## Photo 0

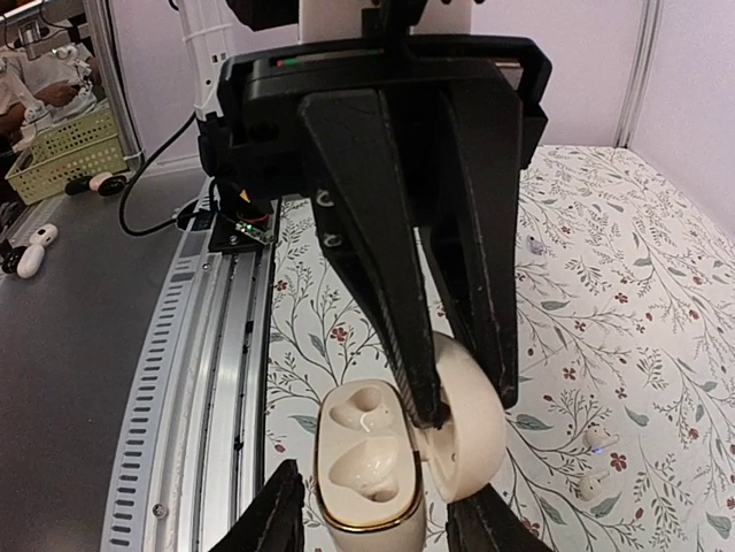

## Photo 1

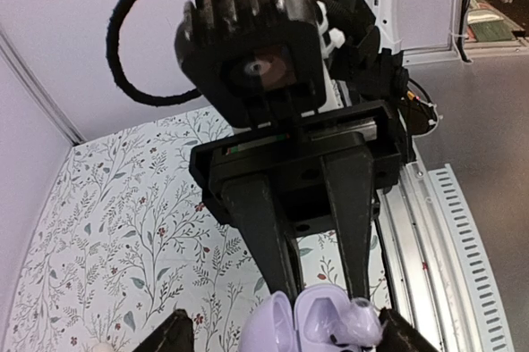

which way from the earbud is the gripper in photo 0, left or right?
left
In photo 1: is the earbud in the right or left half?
right
